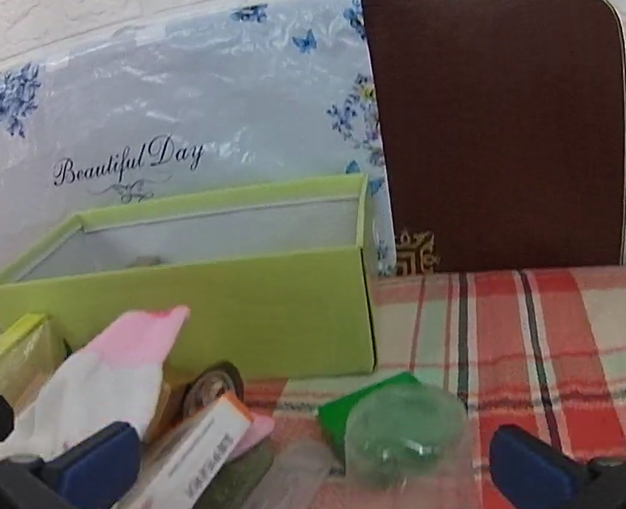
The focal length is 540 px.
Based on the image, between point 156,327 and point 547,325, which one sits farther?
point 547,325

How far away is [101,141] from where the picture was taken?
49.7 centimetres

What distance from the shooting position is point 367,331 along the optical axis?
328mm

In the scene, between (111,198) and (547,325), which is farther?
(111,198)

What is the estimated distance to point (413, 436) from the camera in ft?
0.595

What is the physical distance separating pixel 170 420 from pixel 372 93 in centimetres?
30.4

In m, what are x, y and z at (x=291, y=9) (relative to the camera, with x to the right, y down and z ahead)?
(-0.018, -0.204, 0.427)

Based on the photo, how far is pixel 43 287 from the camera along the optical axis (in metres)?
0.354

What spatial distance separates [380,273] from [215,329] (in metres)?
0.191

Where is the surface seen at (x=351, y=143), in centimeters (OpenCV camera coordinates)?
(3.2, -9.3, 45.5)

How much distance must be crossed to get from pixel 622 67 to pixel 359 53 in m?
0.222

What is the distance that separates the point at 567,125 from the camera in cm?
41.4

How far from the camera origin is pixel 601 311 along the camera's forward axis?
1.176ft

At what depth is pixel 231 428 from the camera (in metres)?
0.240

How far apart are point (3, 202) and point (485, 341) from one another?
0.512m

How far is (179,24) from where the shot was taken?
449 millimetres

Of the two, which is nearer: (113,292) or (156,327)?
(156,327)

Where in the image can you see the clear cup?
(402, 429)
